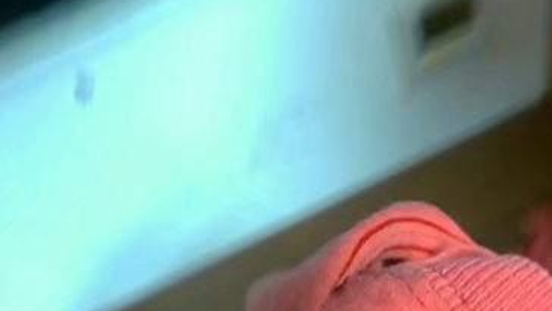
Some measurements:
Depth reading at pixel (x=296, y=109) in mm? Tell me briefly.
Pixel (x=296, y=109) sits about 628 mm away.
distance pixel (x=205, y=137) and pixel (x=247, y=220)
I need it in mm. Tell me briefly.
That's roughly 167 mm.
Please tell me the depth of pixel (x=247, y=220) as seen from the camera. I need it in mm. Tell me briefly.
724 mm or so.
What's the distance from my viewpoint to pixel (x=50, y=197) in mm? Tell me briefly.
It's about 603 mm away.
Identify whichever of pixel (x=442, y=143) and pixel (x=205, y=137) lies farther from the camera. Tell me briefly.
My answer is pixel (x=442, y=143).
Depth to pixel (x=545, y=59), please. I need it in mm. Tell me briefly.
About 695 mm.
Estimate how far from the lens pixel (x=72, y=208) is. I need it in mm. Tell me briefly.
The camera is 621 mm from pixel (x=72, y=208).
